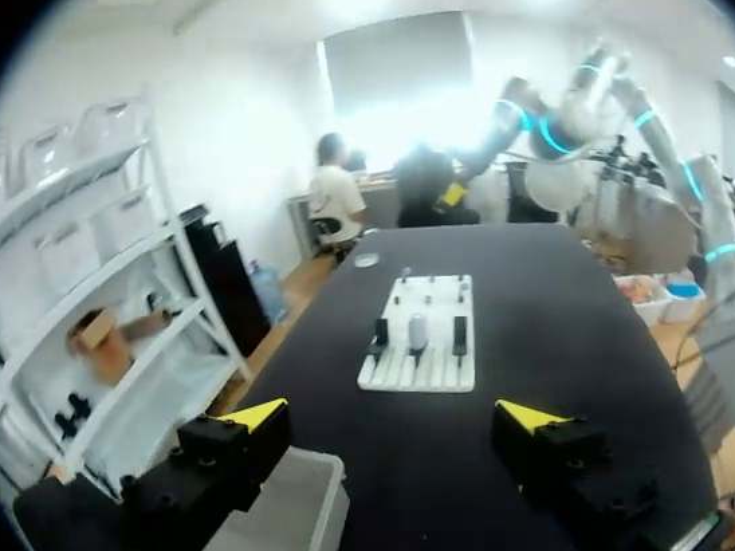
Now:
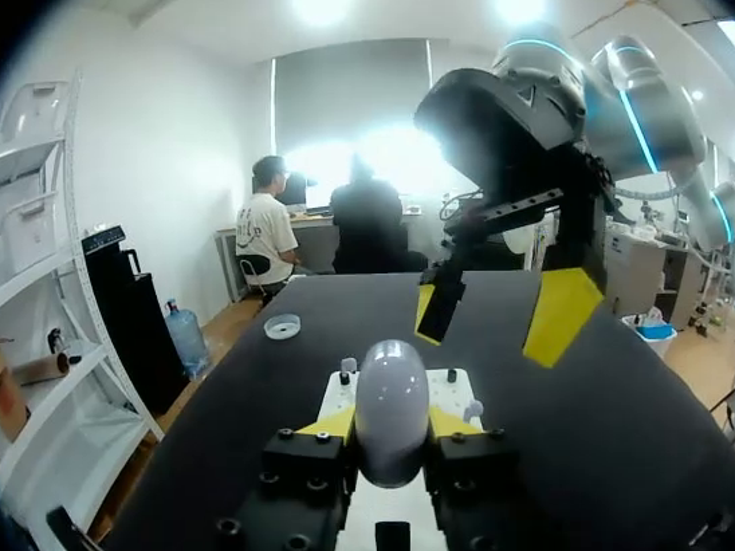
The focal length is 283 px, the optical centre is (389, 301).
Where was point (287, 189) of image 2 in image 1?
[350, 161]
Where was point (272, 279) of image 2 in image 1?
[344, 237]
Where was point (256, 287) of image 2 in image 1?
[329, 245]
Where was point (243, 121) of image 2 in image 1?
[299, 99]
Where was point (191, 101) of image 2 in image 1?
[247, 89]
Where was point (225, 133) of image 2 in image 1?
[285, 112]
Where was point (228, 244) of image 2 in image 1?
[301, 209]
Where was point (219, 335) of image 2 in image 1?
[295, 289]
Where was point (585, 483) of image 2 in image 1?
[523, 332]
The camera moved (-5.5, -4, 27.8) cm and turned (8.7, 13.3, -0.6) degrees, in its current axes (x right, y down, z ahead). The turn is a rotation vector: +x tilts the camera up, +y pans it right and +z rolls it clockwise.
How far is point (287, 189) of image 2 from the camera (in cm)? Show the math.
Match in image 1: (350, 161)
Lens distortion: too large to triangulate
Estimated depth ≈ 230.3 cm
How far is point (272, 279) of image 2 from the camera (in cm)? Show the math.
Match in image 1: (344, 237)
Lens distortion: too large to triangulate
Estimated depth ≈ 158.2 cm
